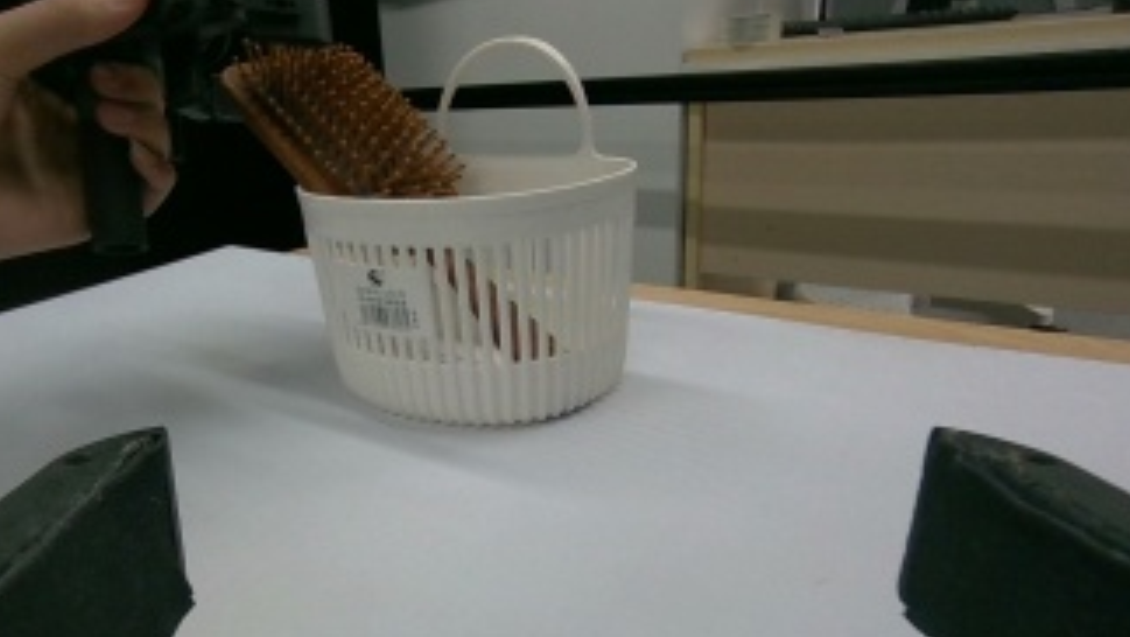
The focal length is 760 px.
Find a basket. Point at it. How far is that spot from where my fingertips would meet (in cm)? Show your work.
Where the fingertips would meet: pixel (530, 463), depth: about 11.2 cm
Basket: pixel (474, 281), depth: about 30.5 cm
Forward = object depth - fingertip depth = 30.5 - 11.2 = 19.3 cm
Right of the fingertips: about -0.7 cm
Down from the fingertips: about -5.9 cm
Distance = sqrt(forward^2 + right^2 + down^2) = sqrt(19.3^2 + (-0.7)^2 + (-5.9)^2) = 20.2 cm
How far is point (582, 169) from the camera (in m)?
0.36
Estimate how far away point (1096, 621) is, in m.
0.07
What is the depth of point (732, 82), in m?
1.08
